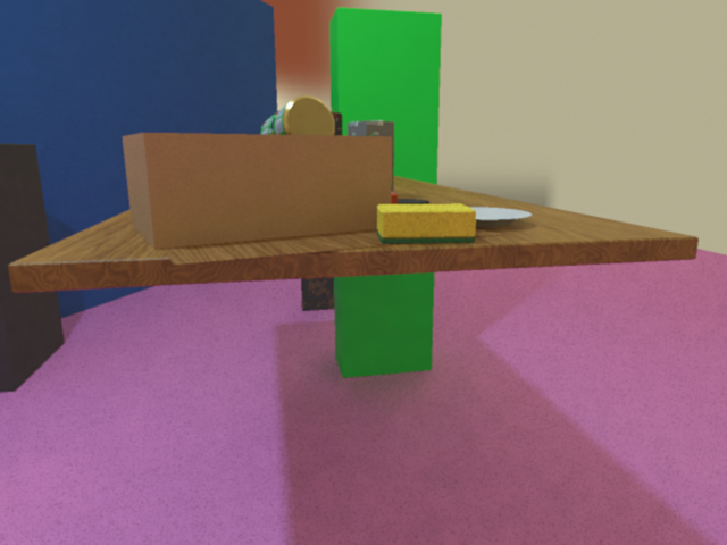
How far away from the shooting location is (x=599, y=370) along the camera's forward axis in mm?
2474

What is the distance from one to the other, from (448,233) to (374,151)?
0.162 m

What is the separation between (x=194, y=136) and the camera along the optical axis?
1.816 ft

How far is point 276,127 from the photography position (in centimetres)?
69.5

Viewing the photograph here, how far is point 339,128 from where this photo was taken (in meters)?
1.171

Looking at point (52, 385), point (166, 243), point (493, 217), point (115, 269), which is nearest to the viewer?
point (115, 269)

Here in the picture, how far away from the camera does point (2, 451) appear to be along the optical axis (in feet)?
6.101

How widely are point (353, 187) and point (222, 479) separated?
4.468ft

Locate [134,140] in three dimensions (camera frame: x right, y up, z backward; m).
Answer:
(-0.260, 0.151, -0.593)

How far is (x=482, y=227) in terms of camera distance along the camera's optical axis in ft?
2.297

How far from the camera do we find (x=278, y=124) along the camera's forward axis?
68.7 cm

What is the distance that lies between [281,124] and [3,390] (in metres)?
2.304

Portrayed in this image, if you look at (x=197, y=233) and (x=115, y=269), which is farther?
(x=197, y=233)

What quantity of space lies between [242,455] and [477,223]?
1.446 meters

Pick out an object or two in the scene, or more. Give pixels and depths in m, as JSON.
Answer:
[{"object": "sponge", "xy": [425, 224], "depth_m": 0.577}]

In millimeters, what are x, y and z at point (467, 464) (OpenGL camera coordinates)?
(354, -653, -1744)

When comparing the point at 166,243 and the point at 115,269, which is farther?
the point at 166,243

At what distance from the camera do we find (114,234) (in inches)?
25.89
